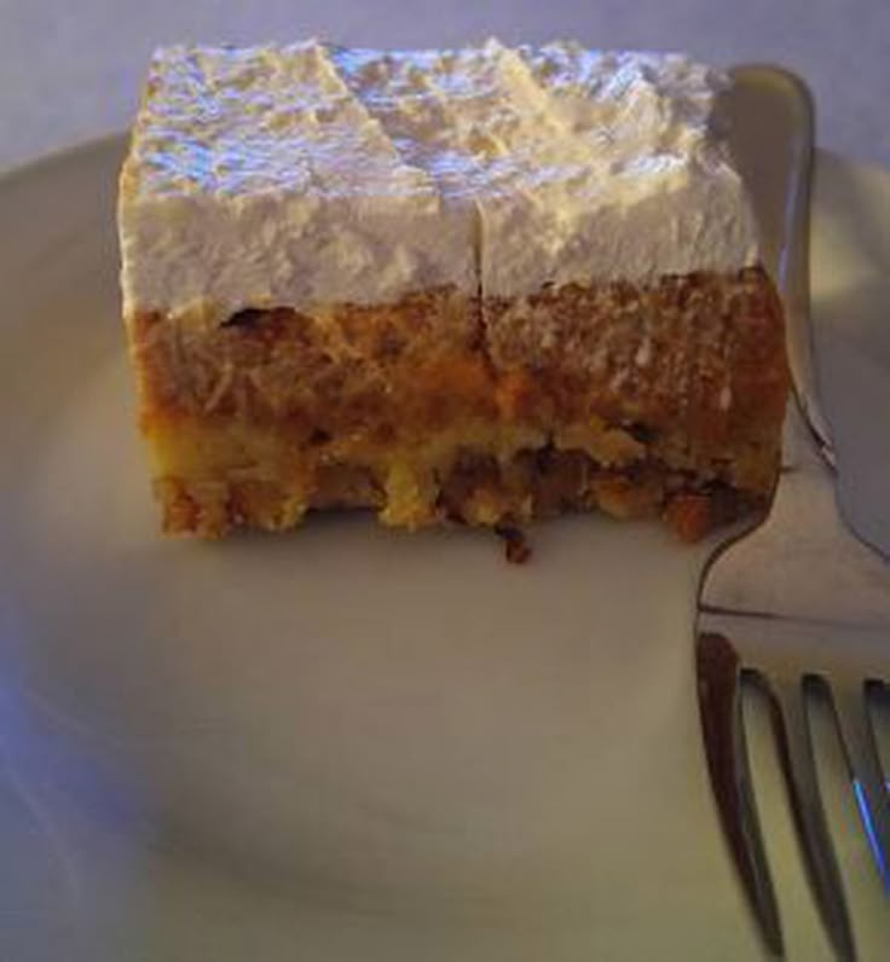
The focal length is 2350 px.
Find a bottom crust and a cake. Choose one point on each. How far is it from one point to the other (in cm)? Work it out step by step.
Bottom crust: pixel (435, 488), depth ~ 26.7 cm
Cake: pixel (448, 287), depth ~ 25.5 cm
Offset across the image ~ 2.2 cm
Depth offset = 26.7 - 25.5 = 1.2 cm
Straight-line distance = sqrt(offset across the image**2 + depth offset**2) = sqrt(2.2**2 + 1.2**2) = 2.5 cm
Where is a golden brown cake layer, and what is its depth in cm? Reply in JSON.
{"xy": [473, 409], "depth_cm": 26.1}
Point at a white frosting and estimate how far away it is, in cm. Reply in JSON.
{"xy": [420, 177], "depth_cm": 25.3}
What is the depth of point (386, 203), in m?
0.250
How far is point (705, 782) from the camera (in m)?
0.234
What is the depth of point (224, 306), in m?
0.254
